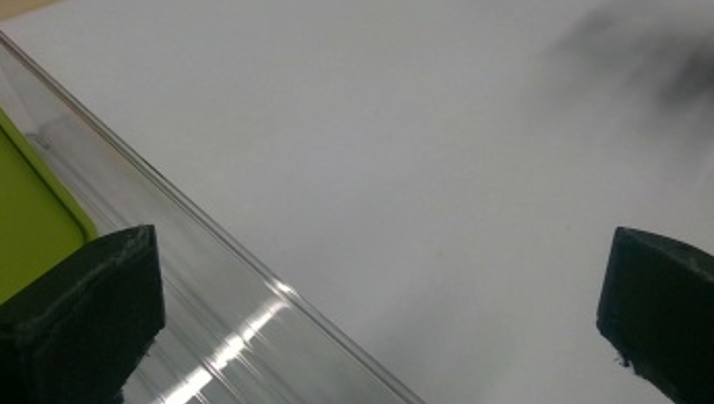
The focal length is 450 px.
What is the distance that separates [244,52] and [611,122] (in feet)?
0.809

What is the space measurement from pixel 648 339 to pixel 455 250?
140mm

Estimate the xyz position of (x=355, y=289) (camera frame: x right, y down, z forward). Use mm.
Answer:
(-1, 39, 199)

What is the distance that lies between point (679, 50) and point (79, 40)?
0.446 meters

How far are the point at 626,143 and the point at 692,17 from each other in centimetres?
20.8

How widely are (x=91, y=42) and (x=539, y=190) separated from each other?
29.9 centimetres

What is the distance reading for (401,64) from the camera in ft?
1.024

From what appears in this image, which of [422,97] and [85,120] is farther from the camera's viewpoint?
[422,97]

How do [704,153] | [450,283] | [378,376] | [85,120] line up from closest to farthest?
[378,376], [450,283], [85,120], [704,153]

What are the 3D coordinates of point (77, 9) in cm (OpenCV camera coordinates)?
(-20.2, -14.0, 31.7)

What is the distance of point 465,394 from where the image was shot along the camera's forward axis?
6.94 inches

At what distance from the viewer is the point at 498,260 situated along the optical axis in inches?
8.58

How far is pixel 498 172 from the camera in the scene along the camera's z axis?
25.6 cm

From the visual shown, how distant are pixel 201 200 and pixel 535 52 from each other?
0.265 meters

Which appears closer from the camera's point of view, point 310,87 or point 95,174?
point 95,174

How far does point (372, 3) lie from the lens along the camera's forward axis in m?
0.362

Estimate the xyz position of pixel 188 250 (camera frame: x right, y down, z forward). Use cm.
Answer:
(-7.8, 2.2, 20.3)

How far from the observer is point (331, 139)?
0.848 feet

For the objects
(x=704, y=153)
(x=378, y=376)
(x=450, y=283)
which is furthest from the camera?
(x=704, y=153)

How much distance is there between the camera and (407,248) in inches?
8.53

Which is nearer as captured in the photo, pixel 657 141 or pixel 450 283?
pixel 450 283

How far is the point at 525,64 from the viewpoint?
1.074ft

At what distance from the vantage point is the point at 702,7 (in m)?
0.412
